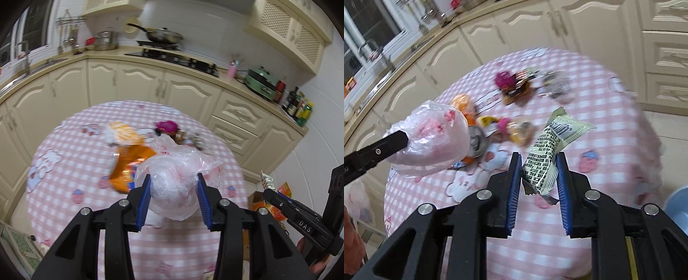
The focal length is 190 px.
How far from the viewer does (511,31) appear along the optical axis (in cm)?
101.7

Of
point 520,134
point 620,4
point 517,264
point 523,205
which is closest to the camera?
point 517,264

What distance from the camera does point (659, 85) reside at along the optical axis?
0.740 metres

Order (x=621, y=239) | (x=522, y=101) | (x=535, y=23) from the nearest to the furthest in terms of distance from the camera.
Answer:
(x=621, y=239)
(x=522, y=101)
(x=535, y=23)

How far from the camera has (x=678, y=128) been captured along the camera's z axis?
2.547ft

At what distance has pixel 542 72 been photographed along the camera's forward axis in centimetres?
37.8

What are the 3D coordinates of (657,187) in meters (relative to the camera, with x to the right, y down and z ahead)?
(0.231, 0.091, 0.259)

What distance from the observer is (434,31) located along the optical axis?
151.9 cm

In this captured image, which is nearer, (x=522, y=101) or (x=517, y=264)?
(x=517, y=264)

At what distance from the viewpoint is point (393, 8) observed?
1.236 meters

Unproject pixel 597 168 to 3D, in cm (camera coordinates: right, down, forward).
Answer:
(9.2, 3.5, 20.8)

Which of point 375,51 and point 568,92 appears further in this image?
point 375,51

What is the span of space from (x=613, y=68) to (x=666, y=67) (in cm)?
28.0

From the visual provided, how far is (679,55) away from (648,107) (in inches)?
15.83

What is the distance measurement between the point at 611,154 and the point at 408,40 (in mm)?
1921

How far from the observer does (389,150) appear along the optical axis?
0.160 meters

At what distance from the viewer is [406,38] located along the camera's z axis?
144.1 cm

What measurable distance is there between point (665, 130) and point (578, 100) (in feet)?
2.880

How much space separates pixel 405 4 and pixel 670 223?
208.5 cm

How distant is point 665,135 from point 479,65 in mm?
1403

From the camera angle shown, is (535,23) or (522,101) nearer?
(522,101)

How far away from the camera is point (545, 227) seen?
0.649 feet

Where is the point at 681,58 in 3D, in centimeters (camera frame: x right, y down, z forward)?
(69.7, -31.7, 54.4)
